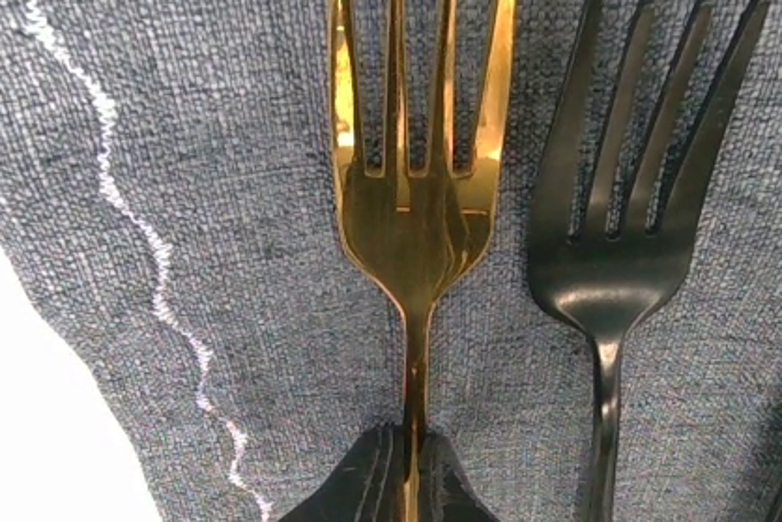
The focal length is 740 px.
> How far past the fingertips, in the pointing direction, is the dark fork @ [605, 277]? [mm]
5
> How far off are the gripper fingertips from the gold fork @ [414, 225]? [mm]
56
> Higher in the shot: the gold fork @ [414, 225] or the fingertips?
the gold fork @ [414, 225]
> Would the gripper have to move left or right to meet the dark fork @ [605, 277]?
right
